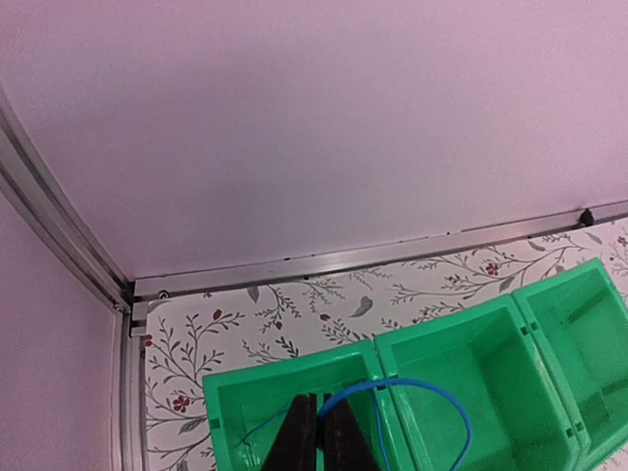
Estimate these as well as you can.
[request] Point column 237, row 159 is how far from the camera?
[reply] Close to 270 mm.
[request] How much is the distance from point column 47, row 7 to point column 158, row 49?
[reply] Roughly 78 mm in a straight line.
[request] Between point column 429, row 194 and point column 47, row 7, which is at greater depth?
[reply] I'd go with point column 429, row 194.
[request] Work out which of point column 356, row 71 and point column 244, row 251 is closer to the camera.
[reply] Point column 356, row 71 is closest.
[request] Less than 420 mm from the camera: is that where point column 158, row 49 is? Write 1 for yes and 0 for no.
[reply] 1
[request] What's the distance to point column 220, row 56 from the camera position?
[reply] About 199 mm.
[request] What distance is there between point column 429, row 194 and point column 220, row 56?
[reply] ~236 mm
